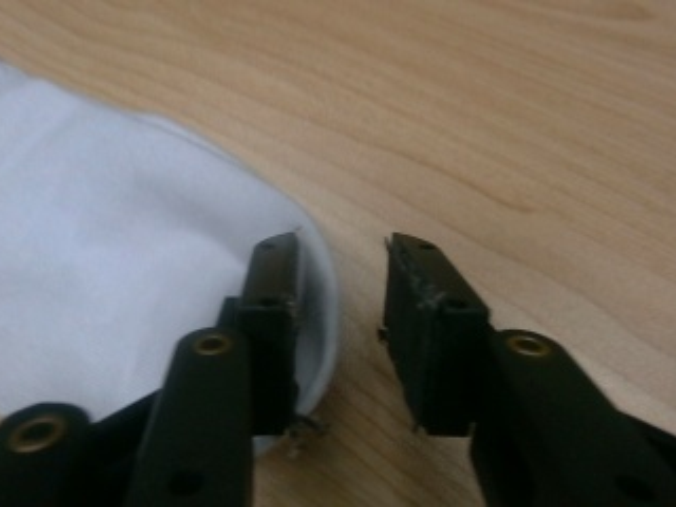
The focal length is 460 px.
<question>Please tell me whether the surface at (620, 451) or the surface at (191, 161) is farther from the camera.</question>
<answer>surface at (191, 161)</answer>
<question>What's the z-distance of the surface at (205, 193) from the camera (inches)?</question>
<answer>4.6</answer>
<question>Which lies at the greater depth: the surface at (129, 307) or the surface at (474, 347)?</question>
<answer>surface at (129, 307)</answer>
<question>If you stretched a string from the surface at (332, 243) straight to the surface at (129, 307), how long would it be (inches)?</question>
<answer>2.2</answer>
